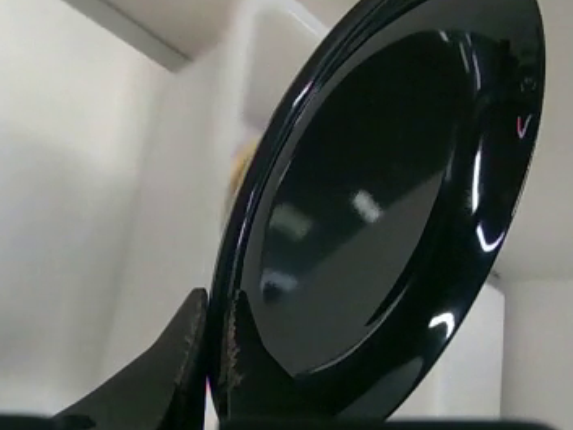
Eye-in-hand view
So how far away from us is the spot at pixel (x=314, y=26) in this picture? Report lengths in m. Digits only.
0.474

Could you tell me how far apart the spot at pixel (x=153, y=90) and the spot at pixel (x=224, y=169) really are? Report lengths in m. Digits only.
0.159

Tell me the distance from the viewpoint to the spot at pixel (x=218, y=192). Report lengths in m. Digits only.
0.387

